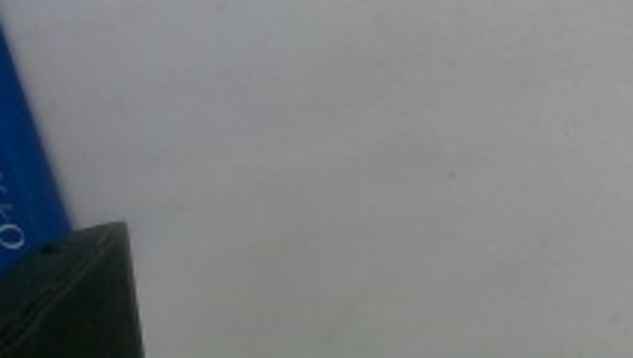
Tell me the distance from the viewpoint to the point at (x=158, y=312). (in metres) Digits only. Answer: 0.195
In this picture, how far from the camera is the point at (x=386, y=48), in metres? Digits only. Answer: 0.175
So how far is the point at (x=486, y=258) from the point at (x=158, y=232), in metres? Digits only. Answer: 0.096
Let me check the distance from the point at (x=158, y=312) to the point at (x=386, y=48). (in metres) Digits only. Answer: 0.103
